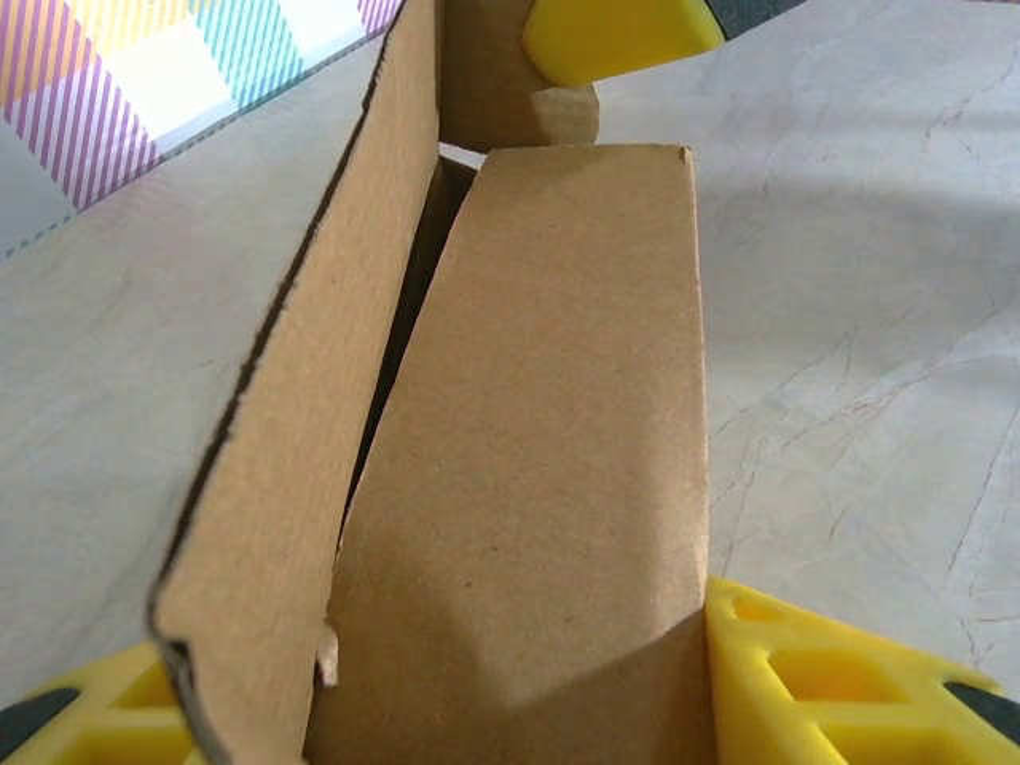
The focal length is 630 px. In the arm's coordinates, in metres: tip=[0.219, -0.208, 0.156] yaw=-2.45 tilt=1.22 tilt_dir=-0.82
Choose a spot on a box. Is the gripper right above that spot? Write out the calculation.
Box: pixel (451, 477)
Going straight down, the gripper lands at: (506, 621)
Gap right in the picture ≈ -0.004 m
Gap up in the picture ≈ 0.012 m
Picture right, in the arm's axes = (cos(yaw), sin(yaw)) = (cos(-2.45), sin(-2.45)) = (-0.770, -0.638)
Picture up, in the arm's axes = (-sin(yaw), cos(yaw)) = (0.638, -0.770)
Move = gap right * picture right + gap up * picture up = -0.004 * (-0.770, -0.638) + 0.012 * (0.638, -0.770) = (0.011, -0.007) m
Goal = tip + move = (0.219, -0.208) + (0.011, -0.007) = (0.230, -0.215) m
Length of the move = sqrt(0.011^2 + (-0.007)^2) = 0.013 m
Lined up (within 0.02 m)? 0.013 < 0.02, so yes
